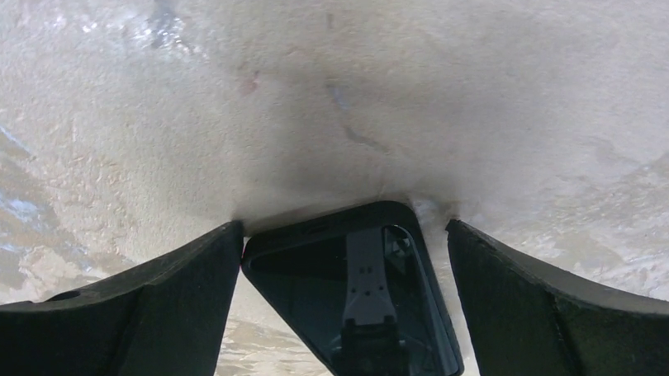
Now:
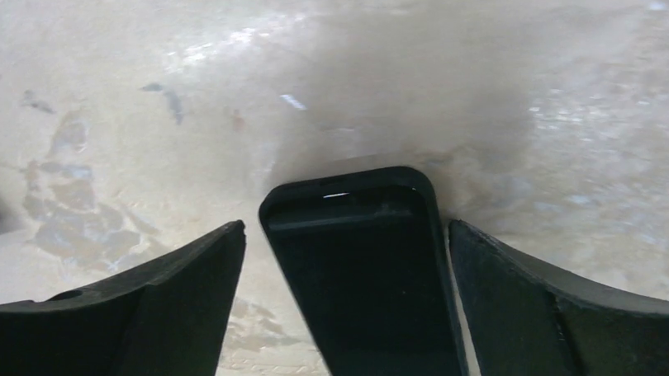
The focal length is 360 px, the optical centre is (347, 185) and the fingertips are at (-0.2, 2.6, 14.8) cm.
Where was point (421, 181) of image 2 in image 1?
[409, 219]
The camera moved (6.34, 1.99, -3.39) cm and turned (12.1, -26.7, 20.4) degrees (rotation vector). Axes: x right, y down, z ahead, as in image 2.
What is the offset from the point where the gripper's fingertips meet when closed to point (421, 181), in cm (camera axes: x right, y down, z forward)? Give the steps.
In image 1: (409, 219)
Lens distortion: small
Corrected for the turn = (409, 219) rotated by (-12.1, 26.7, -20.4) degrees = (645, 249)
Shift in x = 645 - 421 = 224 px
Pixels from centre = 645 - 347 = 298 px
Depth = (focal length × move right - pixels from centre × move ahead) / shift = (360 × 6.34 - 298 × (-3.39)) / 224 = (2282.4 - (-1010.22)) / 224 = 3292.62 / 224 = 14.7 cm
Right of the camera = (x - centre x) × depth / focal length = (421 - 347) × 14.7 / 360 = 3.0 cm
Down from the camera = (y - centre y) × depth / focal length = (181 - 185) × 14.7 / 360 = -0.2 cm
Offset = (right, down, depth) - fingertips = (3.0, -0.2, 14.7) - (-0.2, 2.6, 14.8) = (3.2, -2.8, -0.1) cm
Between the fingers? no
